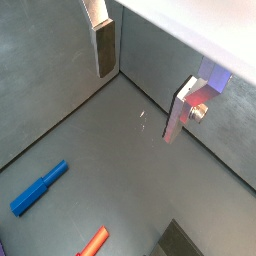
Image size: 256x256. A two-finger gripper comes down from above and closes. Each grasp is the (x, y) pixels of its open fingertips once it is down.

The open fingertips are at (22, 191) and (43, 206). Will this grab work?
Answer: Yes

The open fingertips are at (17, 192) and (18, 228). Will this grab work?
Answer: Yes

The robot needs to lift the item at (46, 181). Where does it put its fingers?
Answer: [[37, 174], [46, 207]]

